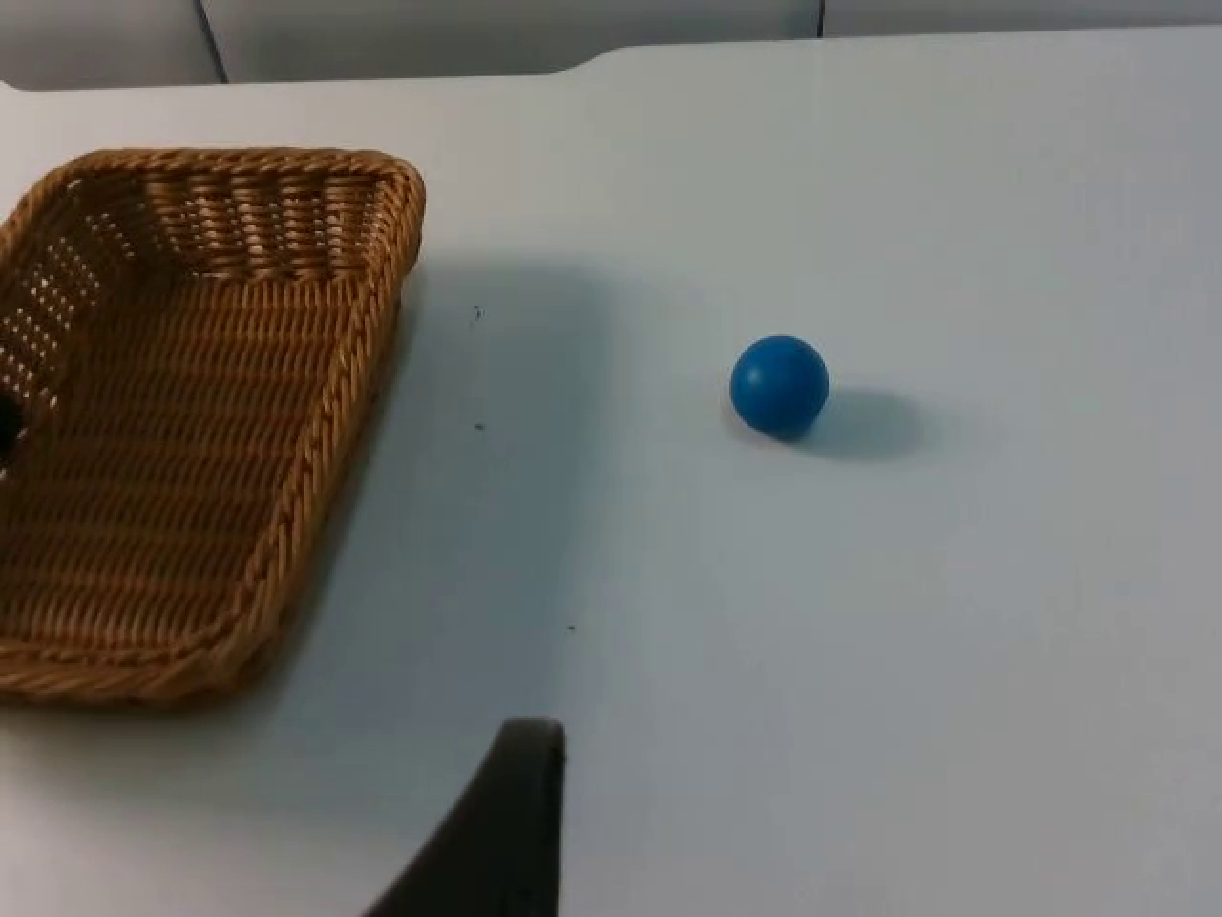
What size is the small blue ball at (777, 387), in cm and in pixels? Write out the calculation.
Real size ≈ 4.4 cm
Endpoints: (756, 431), (801, 341)
Size in pixels = √((801 - 756)² + (431 - 341)²) = 101 px
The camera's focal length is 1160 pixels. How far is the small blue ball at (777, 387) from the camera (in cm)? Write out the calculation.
Depth = focal length × real size / size in pixels = 1160 × 4.4 / 101 = 50.5 cm
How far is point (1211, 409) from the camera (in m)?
0.520
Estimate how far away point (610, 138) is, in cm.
68.4
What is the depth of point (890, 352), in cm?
55.6
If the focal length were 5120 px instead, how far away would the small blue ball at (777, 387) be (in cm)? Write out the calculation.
Depth = focal length × real size / size in pixels = 5120 × 4.4 / 101 = 223.0 cm
